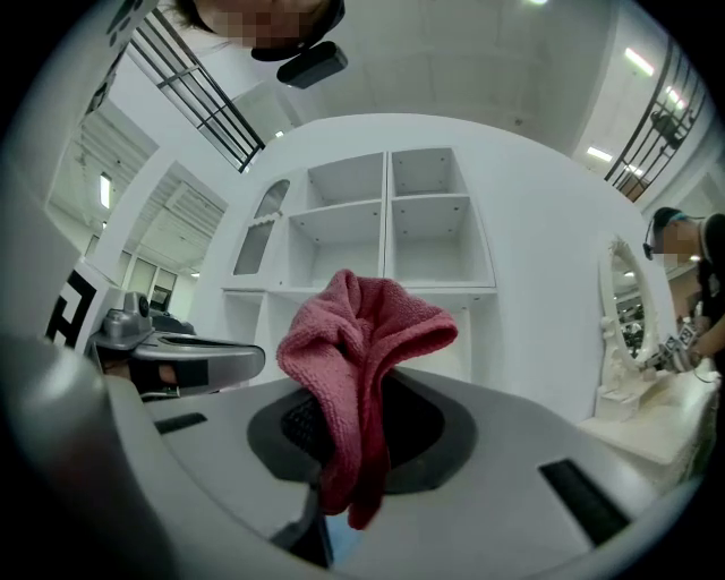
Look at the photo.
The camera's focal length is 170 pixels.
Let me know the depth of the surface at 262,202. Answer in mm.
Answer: about 741 millimeters
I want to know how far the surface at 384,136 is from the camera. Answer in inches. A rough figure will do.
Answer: about 43 inches
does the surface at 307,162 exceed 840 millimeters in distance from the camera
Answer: yes
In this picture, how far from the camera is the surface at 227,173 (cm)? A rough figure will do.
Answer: about 156 centimeters
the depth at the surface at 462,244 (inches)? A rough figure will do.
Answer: about 23 inches
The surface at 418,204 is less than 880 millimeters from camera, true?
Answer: yes
